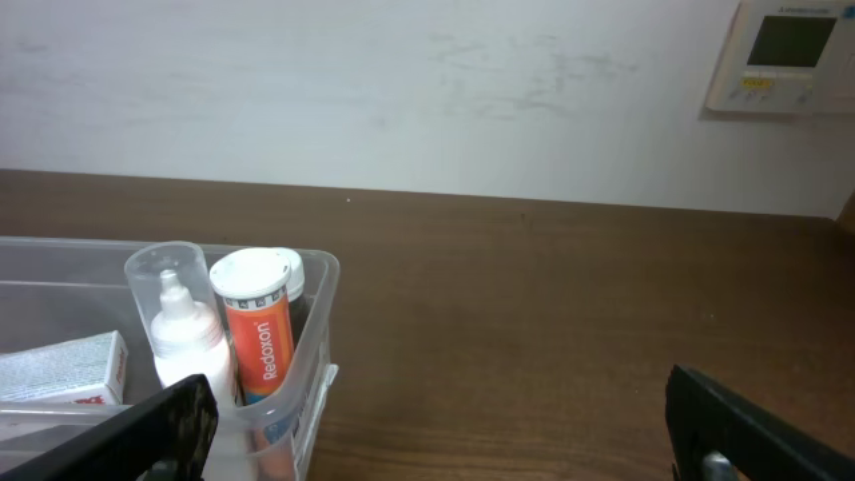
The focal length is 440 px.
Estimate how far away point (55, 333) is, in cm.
31.6
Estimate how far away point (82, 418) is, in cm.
17.2
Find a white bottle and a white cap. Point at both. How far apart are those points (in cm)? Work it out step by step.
White bottle: at (191, 349), depth ≈ 18.6 cm
White cap: at (250, 273), depth ≈ 19.1 cm
Difference in the image plane ≈ 4.0 cm
Depth difference = 19.1 - 18.6 = 0.5 cm
Distance = √(difference in the image plane² + depth difference²) = √(4.0² + 0.5²) = 4.0 cm
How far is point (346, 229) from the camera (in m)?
0.526
